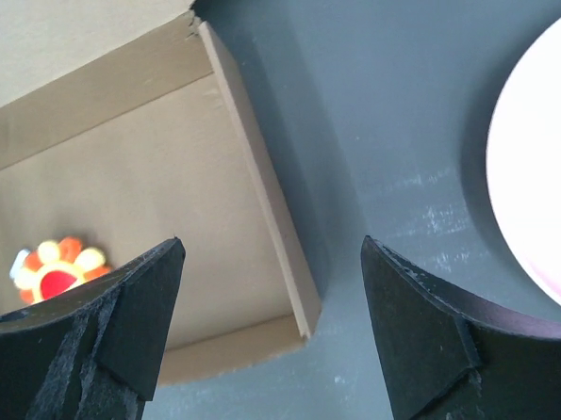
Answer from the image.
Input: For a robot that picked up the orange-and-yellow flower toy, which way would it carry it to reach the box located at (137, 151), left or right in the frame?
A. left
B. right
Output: B
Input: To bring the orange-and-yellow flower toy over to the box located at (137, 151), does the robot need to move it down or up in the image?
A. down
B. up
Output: B
